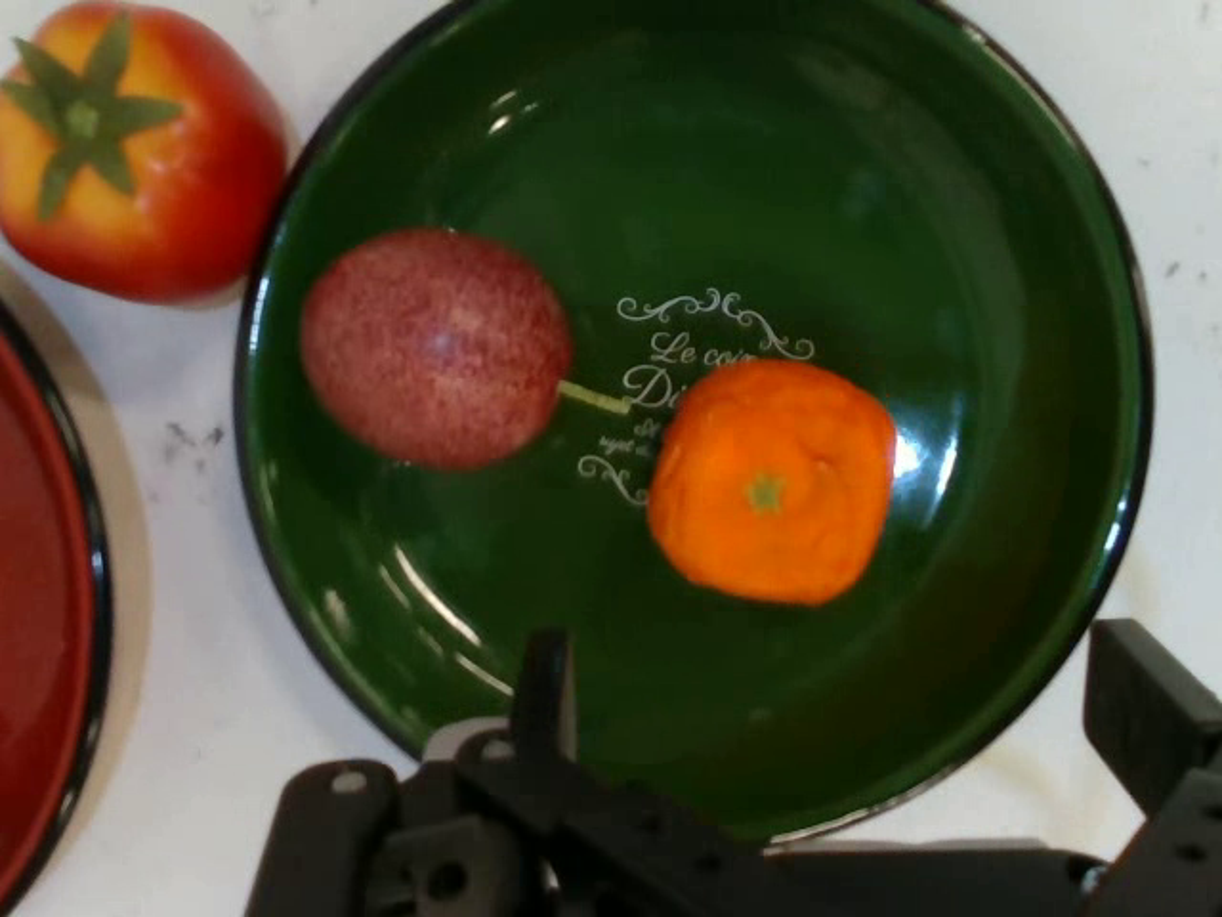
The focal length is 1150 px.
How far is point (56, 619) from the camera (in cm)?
33.6
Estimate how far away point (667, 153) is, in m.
0.315
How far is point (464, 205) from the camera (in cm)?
31.9
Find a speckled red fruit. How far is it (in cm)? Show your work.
Position in the image: (436, 348)
Edge pixels: (302, 317), (564, 377)
Apparent span = sqrt((564 - 302)^2 + (377 - 317)^2) = 269 px
Real span ≈ 6.4 cm
Distance from the camera = focal length * real span / apparent span = 1150 * 6.4 / 269 = 27.4 cm
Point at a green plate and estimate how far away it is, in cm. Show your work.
Position in the image: (995, 251)
Edge pixels: (235, 422), (1152, 422)
Apparent span = 1152 - 235 = 917 px
Real span ≈ 22.8 cm
Distance from the camera = focal length * real span / apparent span = 1150 * 22.8 / 917 = 28.6 cm
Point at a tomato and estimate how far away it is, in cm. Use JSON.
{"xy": [130, 149], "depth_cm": 27.4}
